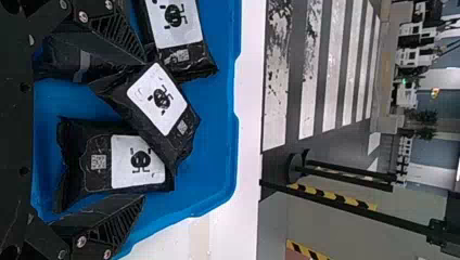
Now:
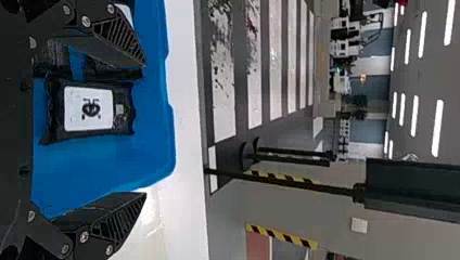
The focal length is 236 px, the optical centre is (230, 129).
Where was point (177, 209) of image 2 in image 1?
[228, 234]
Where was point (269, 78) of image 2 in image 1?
[325, 87]
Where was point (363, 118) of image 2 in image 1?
[431, 138]
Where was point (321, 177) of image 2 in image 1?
[379, 202]
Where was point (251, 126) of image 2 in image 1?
[301, 136]
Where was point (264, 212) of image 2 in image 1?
[307, 231]
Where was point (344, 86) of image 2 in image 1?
[409, 99]
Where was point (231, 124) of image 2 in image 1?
[281, 132]
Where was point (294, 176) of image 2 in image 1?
[346, 197]
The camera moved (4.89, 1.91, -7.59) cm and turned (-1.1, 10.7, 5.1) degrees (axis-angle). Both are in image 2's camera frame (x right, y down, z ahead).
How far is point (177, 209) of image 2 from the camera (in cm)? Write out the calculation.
Match in image 1: (228, 234)
Lens distortion: small
Without the rotation = (228, 234) rotated by (1.1, -10.7, -5.1) degrees = (193, 232)
Shift in y = 232 − 209 = 23 px
Pixels from centre = 232 − 129 = 103 px
Depth = (focal length × move down − pixels from centre × move ahead) ÷ shift = (236 × 1.91 − 103 × (-7.59)) ÷ 23 = (450.76 − (-781.77)) ÷ 23 = 1232.53 ÷ 23 = 53.6 cm
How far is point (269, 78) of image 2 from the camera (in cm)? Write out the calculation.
Match in image 1: (325, 87)
Lens distortion: small
Without the rotation = (325, 87) rotated by (1.1, -10.7, -5.1) degrees = (273, 79)
Shift in x = 273 − 269 = 4 px, too small to triangulate
Depth ≈ 323.9 cm
